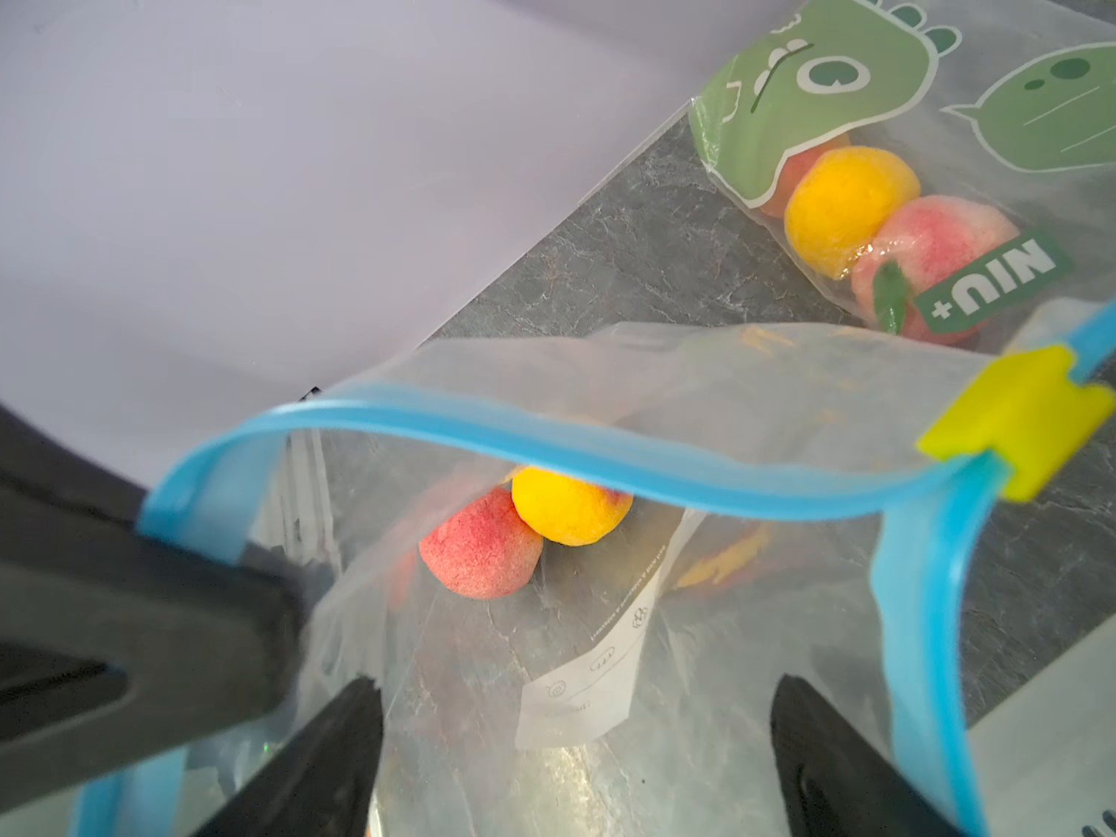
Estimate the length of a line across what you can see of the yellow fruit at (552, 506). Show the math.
Real size ≈ 6.4 cm
Edge pixels: (511, 494), (617, 525)
Apparent size = √((617 - 511)² + (525 - 494)²) = 110 px
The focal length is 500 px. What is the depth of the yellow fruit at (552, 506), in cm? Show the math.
Depth = focal length × real size / apparent size = 500 × 6.4 / 110 = 29.1 cm
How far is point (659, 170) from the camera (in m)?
0.48
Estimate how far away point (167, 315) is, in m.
0.47
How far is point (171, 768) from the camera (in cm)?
7.5
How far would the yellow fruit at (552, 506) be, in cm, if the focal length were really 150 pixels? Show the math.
Depth = focal length × real size / apparent size = 150 × 6.4 / 110 = 8.7 cm
